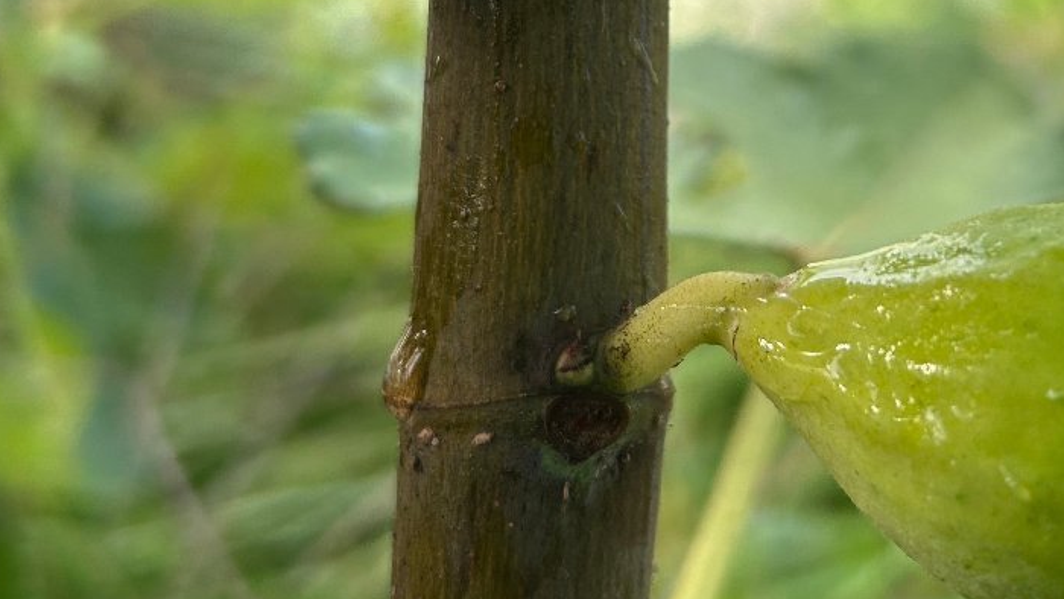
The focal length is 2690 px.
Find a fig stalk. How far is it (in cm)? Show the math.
Position in the image: (668, 332)
Edges: (561, 383), (772, 277)
Span in pixels = sqrt((772 - 561)**2 + (383 - 277)**2) = 236 px
True span ~ 1.9 cm
Depth = focal length * true span / span in pixels = 2690 * 1.9 / 236 = 21.7 cm
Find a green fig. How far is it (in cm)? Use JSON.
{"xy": [1014, 400], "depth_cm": 20.4}
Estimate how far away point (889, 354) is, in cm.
21.1
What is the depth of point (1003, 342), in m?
0.21
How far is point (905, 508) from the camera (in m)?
0.21
